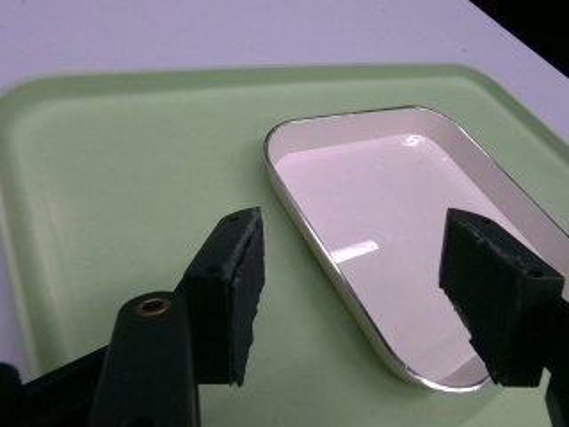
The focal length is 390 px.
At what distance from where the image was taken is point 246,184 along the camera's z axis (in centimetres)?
20.2

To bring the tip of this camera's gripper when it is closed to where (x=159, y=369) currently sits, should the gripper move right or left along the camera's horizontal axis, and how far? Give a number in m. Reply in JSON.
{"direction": "left", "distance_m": 0.038}

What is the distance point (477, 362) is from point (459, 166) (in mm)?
143

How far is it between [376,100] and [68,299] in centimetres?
23.5

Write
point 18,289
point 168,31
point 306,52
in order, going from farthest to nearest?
point 306,52, point 168,31, point 18,289

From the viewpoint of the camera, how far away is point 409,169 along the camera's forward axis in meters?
0.246

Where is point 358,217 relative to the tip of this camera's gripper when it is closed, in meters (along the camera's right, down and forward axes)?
(0.020, -0.005, 0.095)

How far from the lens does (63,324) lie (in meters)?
0.139

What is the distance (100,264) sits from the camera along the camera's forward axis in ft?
0.516

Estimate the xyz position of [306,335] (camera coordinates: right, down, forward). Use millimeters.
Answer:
(9, 50, 159)

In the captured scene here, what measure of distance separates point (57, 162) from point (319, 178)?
0.127 meters

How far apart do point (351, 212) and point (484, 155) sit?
115 millimetres

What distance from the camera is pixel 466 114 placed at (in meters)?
0.315

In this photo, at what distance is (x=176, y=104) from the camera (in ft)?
0.744

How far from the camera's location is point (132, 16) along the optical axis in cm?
27.9

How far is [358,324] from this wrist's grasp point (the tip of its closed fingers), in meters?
0.067

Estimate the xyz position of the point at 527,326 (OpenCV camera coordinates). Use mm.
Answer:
(45, 21, 68)

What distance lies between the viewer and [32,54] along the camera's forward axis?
22.9cm

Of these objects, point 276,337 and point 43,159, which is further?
point 43,159

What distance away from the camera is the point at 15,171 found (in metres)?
0.170

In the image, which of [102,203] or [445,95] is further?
[445,95]

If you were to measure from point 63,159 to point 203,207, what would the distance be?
66 millimetres

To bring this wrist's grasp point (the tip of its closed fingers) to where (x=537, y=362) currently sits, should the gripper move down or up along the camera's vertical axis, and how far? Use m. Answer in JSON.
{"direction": "down", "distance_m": 0.021}

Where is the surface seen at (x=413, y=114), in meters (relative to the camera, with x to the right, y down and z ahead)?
(0.091, -0.070, 0.265)

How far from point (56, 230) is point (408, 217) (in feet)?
0.561

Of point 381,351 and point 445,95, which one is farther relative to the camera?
point 445,95

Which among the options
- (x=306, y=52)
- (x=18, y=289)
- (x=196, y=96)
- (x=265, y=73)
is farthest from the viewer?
(x=306, y=52)
